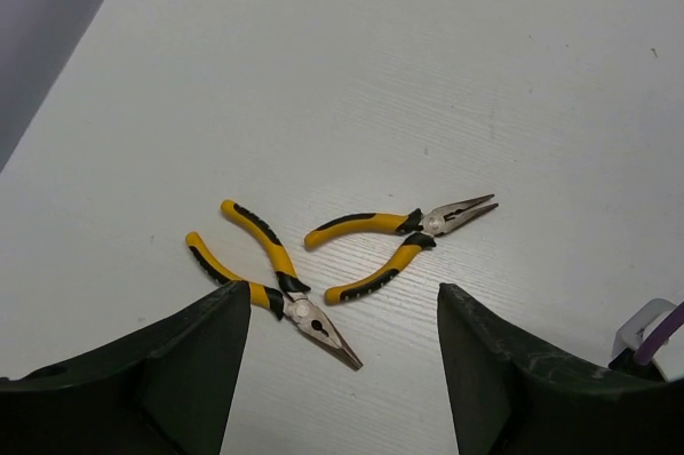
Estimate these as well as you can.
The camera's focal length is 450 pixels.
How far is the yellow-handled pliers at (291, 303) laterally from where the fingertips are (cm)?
Best guess: 4.5 cm to the left.
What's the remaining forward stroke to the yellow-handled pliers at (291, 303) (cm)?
About 9.6 cm along the axis.
